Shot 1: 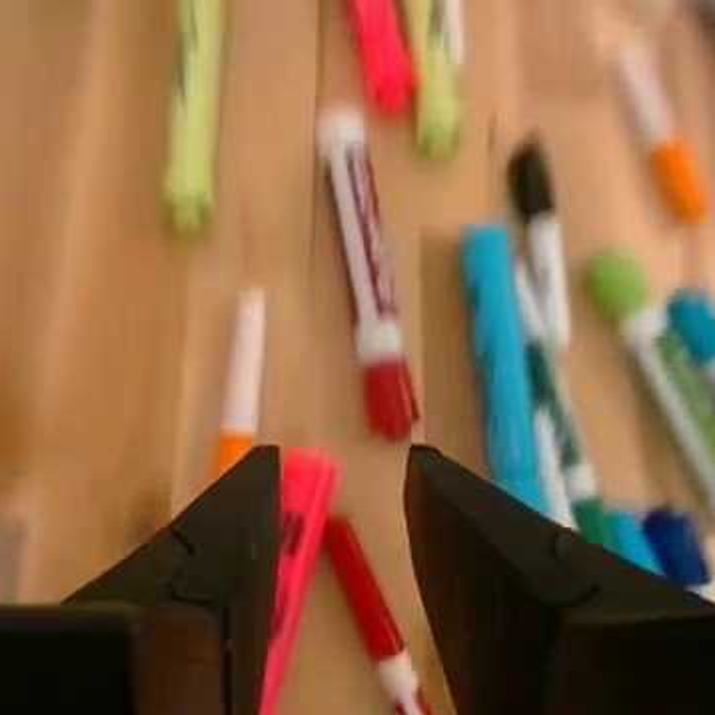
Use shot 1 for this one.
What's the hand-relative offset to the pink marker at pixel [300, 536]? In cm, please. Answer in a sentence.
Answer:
For the jaws to reach the pink marker at pixel [300, 536], they need to travel 1 cm left, 6 cm down and 7 cm forward.
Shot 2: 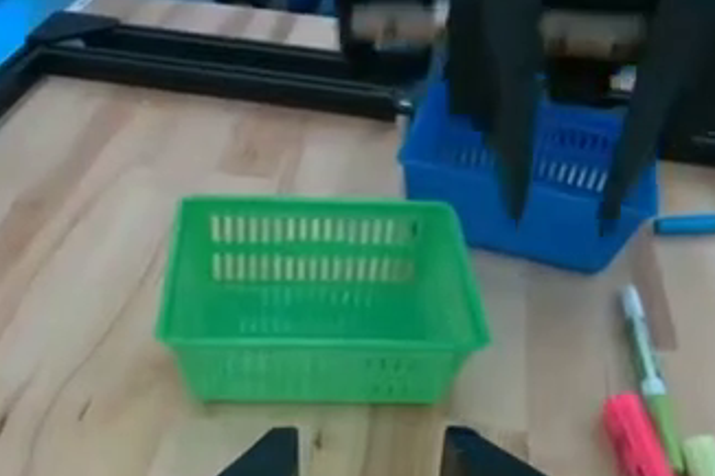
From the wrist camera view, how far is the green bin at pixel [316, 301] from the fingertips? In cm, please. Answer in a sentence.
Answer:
Measured from the fingertips, the green bin at pixel [316, 301] is 31 cm away.
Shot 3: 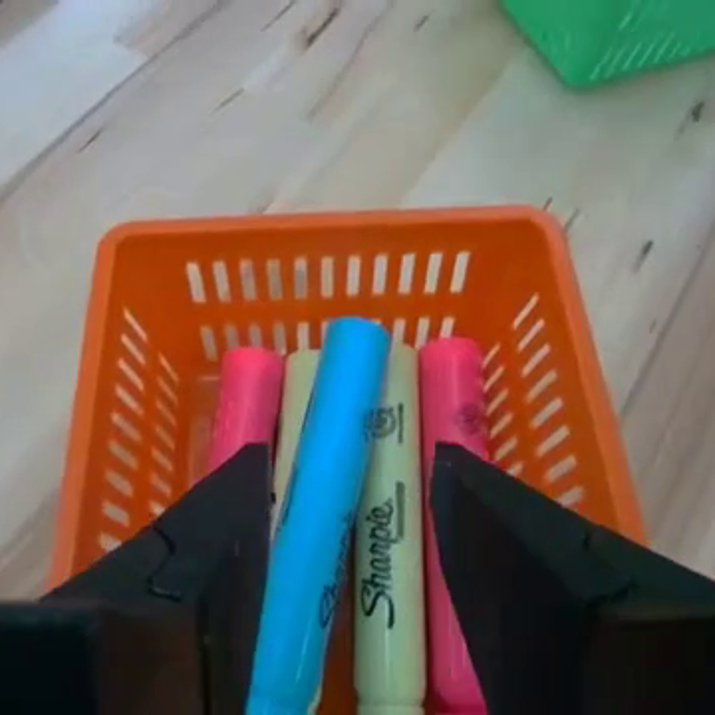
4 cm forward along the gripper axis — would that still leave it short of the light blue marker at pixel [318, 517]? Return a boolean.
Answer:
False
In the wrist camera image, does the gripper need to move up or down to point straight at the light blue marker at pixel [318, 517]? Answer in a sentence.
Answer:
In the gripper's camera frame, the direction toward the light blue marker at pixel [318, 517] is down.
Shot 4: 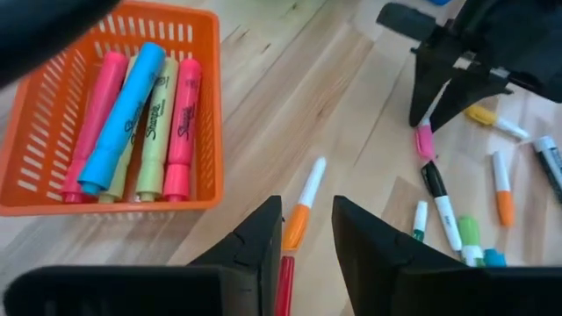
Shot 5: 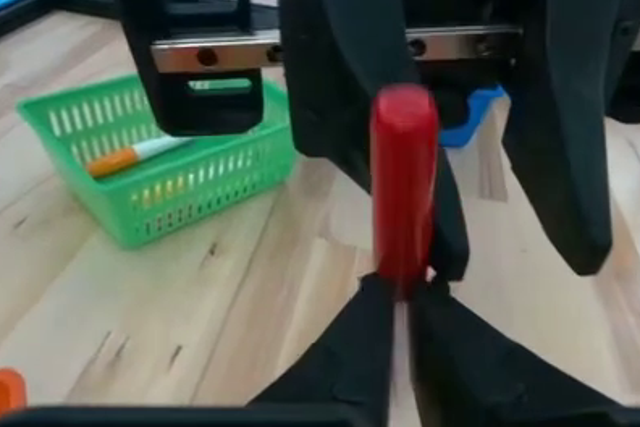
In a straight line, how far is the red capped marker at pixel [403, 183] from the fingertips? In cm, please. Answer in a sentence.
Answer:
Measured at the fingertips, my distance to the red capped marker at pixel [403, 183] is 3 cm.
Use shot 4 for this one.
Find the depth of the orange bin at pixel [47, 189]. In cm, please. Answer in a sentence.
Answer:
Seen from the camera, the orange bin at pixel [47, 189] lies at a depth of 17 cm.
